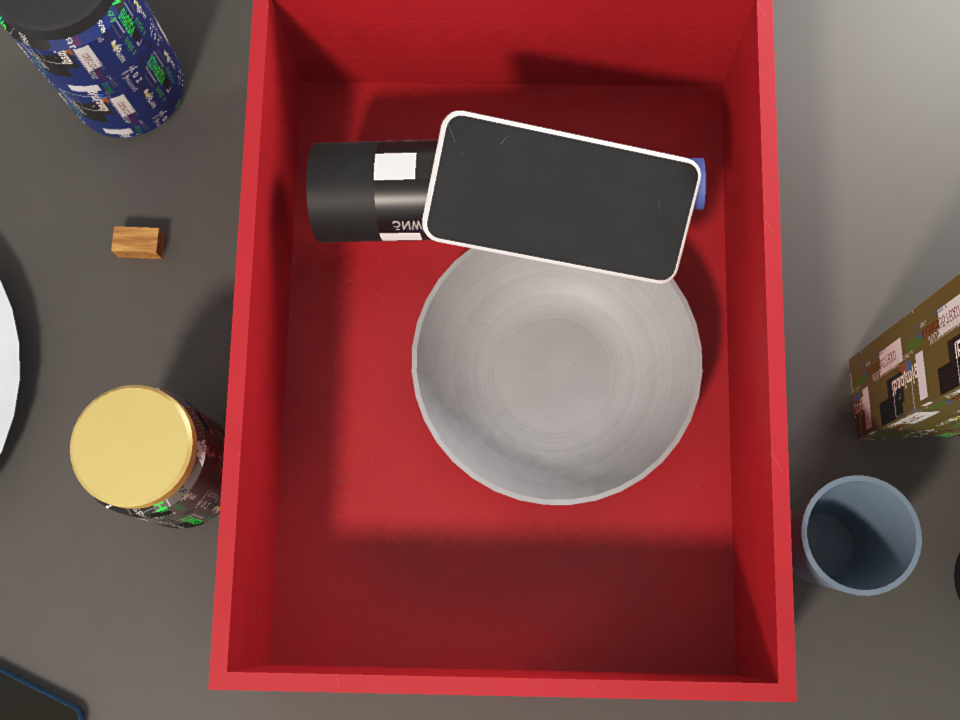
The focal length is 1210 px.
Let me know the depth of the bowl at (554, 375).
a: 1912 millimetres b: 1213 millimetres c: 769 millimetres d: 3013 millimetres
c
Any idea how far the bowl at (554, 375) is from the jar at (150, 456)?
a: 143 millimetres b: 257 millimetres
b
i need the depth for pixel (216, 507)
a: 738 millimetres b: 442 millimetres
a
